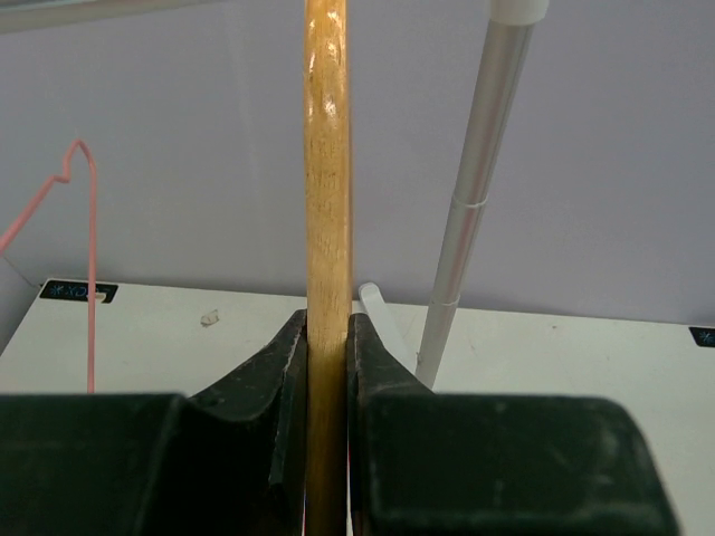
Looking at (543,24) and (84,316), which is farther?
(84,316)

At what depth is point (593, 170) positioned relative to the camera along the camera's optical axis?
0.47 metres

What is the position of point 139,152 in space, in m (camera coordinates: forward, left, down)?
(0.493, 0.238, -0.136)

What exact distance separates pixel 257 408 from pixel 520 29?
0.628 feet

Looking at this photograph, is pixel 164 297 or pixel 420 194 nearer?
pixel 420 194

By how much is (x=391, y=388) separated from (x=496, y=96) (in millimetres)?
177

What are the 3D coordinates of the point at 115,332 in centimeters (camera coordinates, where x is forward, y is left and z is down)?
(62.1, 33.3, 8.6)

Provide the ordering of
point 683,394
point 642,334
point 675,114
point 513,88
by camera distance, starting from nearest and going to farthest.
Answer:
1. point 513,88
2. point 675,114
3. point 683,394
4. point 642,334

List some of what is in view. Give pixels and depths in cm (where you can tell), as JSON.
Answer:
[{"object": "post", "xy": [475, 190], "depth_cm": 25.6}, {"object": "hanger", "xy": [326, 168]}]

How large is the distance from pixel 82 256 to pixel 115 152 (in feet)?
0.74

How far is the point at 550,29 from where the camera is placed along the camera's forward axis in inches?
14.30

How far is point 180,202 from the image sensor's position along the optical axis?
55.2 cm

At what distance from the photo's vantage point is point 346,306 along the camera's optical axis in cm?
11.9

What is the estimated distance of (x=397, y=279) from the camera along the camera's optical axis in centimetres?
64.1

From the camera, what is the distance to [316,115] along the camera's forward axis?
106 millimetres

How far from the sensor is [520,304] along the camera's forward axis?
66.1 centimetres

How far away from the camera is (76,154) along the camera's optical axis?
0.50 m

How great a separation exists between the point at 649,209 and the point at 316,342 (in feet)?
1.75
